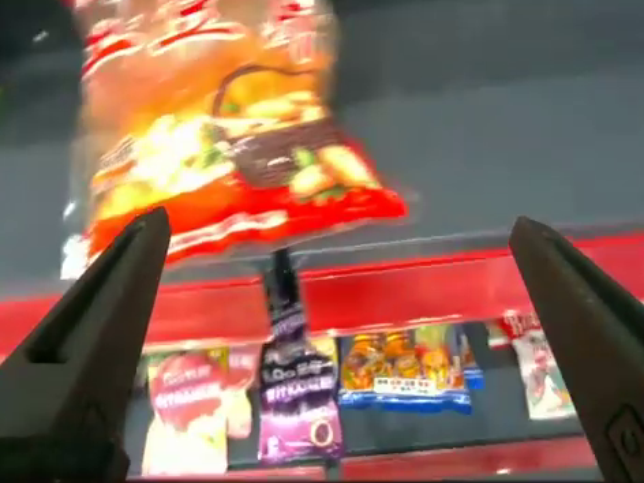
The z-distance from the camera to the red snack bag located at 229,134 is 228 mm.
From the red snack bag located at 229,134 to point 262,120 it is 18 mm.
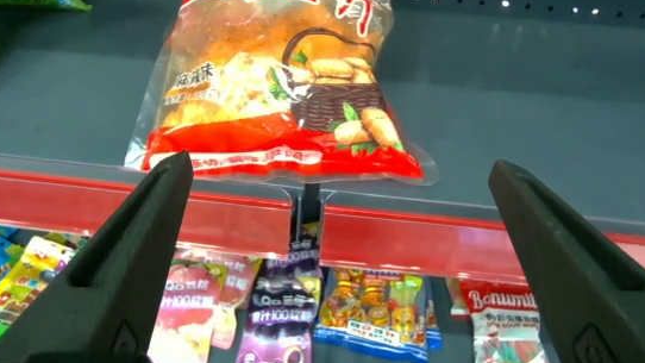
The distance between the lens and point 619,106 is 337 mm.
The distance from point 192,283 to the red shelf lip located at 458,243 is 493 mm.
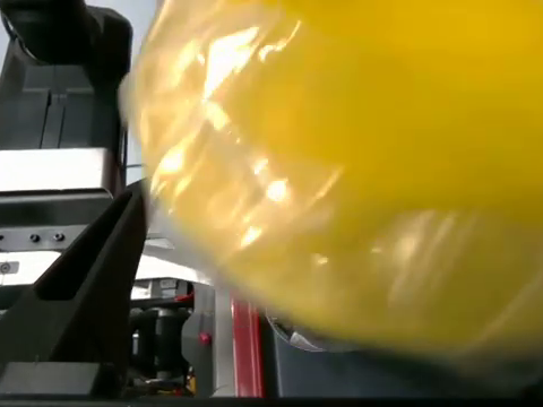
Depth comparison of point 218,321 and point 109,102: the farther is point 218,321.
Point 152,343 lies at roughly 927 mm from the camera.
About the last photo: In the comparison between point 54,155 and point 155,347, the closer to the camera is point 54,155.
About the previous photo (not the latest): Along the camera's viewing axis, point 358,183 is 252 mm out.
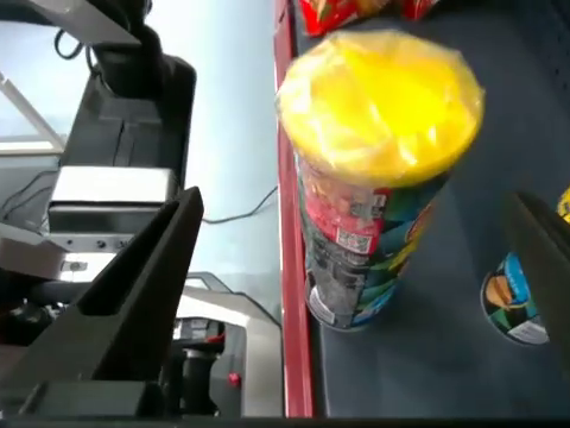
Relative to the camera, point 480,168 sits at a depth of 371 mm.
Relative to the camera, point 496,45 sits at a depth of 460 mm.
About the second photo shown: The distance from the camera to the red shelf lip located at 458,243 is 246 mm.
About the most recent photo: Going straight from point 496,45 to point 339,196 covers 464 mm.
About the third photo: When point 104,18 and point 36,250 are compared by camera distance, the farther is point 104,18.
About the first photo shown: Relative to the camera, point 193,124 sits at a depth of 231 mm.
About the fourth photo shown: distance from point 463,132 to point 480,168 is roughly 295 mm
